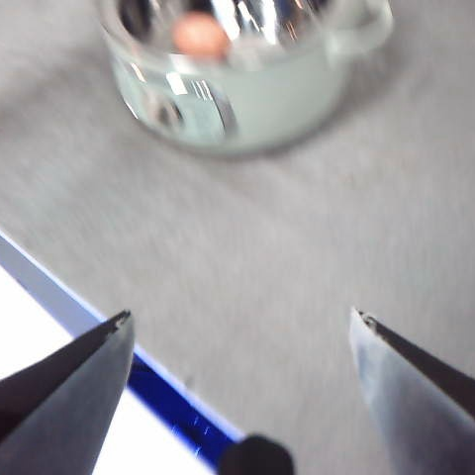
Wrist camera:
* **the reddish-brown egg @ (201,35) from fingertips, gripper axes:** Left: 1.9 inches; up: 3.8 inches; forward: 14.7 inches.
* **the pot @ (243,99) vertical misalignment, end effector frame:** Up: 1.7 inches.
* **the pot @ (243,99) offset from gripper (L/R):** Left: 0.2 inches.
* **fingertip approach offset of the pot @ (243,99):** 11.3 inches.
